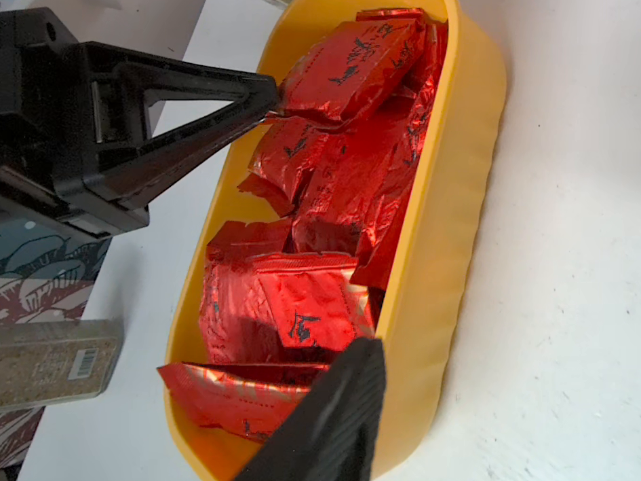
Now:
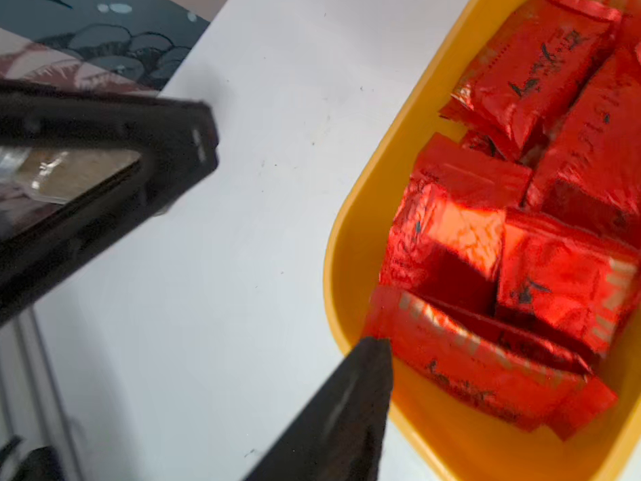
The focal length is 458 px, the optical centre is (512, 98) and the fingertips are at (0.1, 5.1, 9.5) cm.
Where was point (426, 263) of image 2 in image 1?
[232, 336]
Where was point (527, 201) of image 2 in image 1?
[292, 245]
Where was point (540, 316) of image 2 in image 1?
[321, 345]
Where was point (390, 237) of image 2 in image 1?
[201, 326]
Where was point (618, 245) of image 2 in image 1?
[340, 256]
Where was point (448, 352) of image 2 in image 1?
[243, 406]
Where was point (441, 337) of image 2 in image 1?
[230, 395]
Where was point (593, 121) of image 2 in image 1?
[333, 155]
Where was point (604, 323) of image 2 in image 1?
[366, 329]
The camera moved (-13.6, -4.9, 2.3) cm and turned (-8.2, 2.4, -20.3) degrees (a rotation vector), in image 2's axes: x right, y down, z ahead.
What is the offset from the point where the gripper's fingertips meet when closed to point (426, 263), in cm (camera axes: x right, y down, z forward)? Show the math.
In image 1: (232, 336)
Lens distortion: small
Without the rotation = (232, 336) rotated by (8.2, -2.4, 20.3) degrees = (165, 155)
Disparity in x = 165 − 426 = -261 px
Pixels from centre = 165 − 512 = -347 px
Depth = (focal length × move right − pixels from centre × move ahead) ÷ disparity = (458 × (-13.6) − (-347) × 2.3) ÷ (-261) = (-6228.8 − (-798.1)) ÷ (-261) = -5430.7 ÷ (-261) = 20.8 cm
Right of the camera ≈ -3.9 cm
Down from the camera ≈ 7.0 cm
From the fingertips = (right, down, depth) − fingertips = (-3.9, 7.0, 20.8) − (0.1, 5.1, 9.5) = (-4.0, 1.9, 11.3) cm
Is that point where the fingertips would close? no
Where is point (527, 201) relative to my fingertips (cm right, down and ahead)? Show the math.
In image 1: (292, 245)
Lens distortion: small
Without the rotation = (292, 245) rotated by (8.2, -2.4, 20.3) degrees = (247, 92)
Disparity in x = 247 − 527 = -280 px
Pixels from centre = 247 − 512 = -265 px
Depth = (focal length × move right − pixels from centre × move ahead) ÷ disparity = (458 × (-13.6) − (-265) × 2.3) ÷ (-280) = (-6228.8 − (-609.5)) ÷ (-280) = -5619.3 ÷ (-280) = 20.1 cm
Right of the camera ≈ 0.6 cm
Down from the camera ≈ 4.2 cm
From the fingertips = (right, down, depth) − fingertips = (0.6, 4.2, 20.1) − (0.1, 5.1, 9.5) = (0.5, -0.9, 10.6) cm
Is that point where the fingertips would close? no
